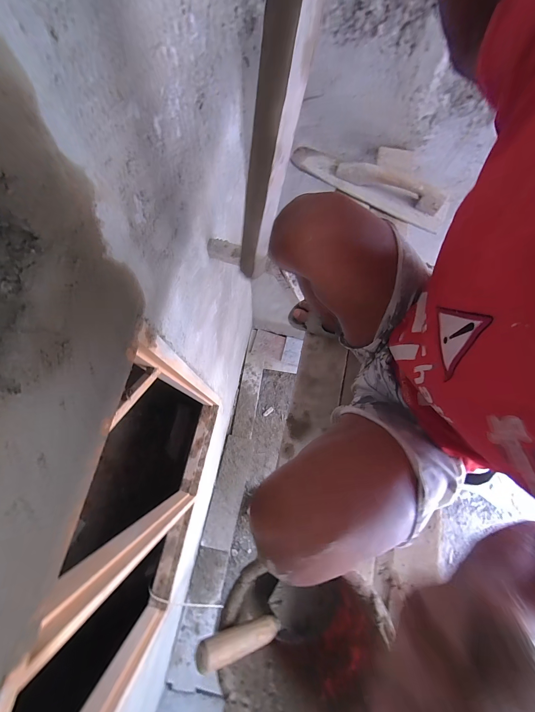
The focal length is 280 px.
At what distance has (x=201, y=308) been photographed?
0.933 metres

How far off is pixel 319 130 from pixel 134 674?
6.983ft

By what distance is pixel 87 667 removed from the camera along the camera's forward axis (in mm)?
1085

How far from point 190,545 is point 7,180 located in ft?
8.338

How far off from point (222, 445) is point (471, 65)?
248.4cm

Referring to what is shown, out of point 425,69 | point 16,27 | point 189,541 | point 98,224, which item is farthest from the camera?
point 189,541

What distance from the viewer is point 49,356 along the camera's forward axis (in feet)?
1.047

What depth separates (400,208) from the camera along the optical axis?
0.814m

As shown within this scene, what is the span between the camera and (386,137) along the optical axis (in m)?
0.892

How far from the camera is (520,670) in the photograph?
0.389 ft

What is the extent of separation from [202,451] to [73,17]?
1.620m

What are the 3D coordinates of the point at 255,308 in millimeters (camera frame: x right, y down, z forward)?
(-97, -388, 2241)

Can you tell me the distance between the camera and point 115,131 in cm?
37.9

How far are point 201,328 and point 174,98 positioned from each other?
603mm

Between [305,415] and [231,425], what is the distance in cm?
201.9

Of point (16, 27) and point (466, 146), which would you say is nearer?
point (16, 27)

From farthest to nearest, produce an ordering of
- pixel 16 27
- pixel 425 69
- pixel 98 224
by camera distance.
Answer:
1. pixel 425 69
2. pixel 98 224
3. pixel 16 27

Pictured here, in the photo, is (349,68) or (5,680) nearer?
(5,680)

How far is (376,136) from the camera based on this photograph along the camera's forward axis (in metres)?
0.889

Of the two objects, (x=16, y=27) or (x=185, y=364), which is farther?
(x=185, y=364)

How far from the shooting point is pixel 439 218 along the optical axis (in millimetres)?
800

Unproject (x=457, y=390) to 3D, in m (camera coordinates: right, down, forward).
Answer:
(0.171, 0.031, 0.249)

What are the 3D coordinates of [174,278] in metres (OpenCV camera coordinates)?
(-0.221, -0.184, 0.657)
